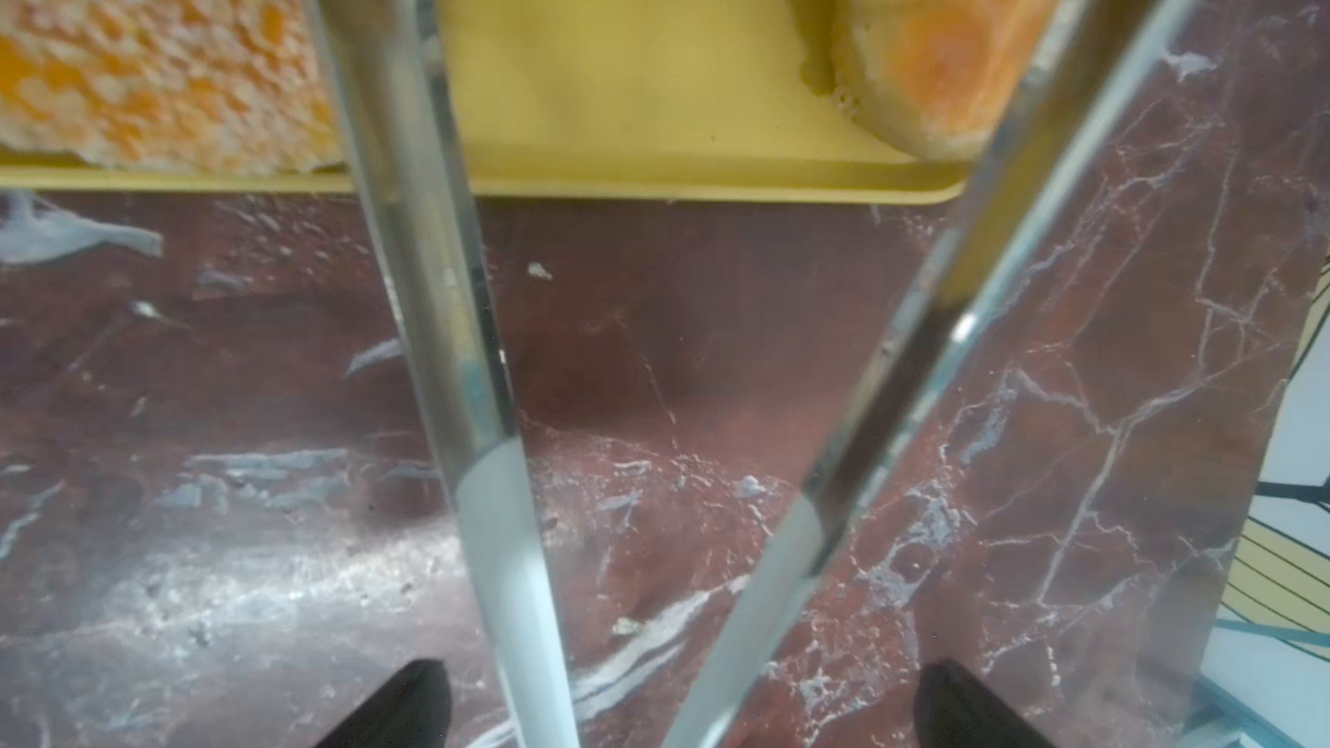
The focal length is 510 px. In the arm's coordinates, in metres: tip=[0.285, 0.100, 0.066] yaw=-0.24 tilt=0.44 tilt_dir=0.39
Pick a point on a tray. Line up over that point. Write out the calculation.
Tray: pixel (675, 109)
Where the gripper would land: (613, 543)
Offset right in the image ≈ 0.016 m
Offset up in the image ≈ 0.107 m
Image right, in the arm's axes = (cos(yaw), sin(yaw)) = (cos(-0.24), sin(-0.24)) = (0.971, -0.238)
Image up, in the arm's axes = (-sin(yaw), cos(yaw)) = (0.238, 0.971)
Move = offset right × image right + offset up × image up = 0.016 × (0.971, -0.238) + 0.107 × (0.238, 0.971) = (0.041, 0.100) m
Goal = tip + move = (0.285, 0.100) + (0.041, 0.100) = (0.326, 0.200) m
Distance to move = √(0.041² + 0.100²) = 0.108 m
Already lined up (within 0.02 m)? 0.108 ≥ 0.02, so no
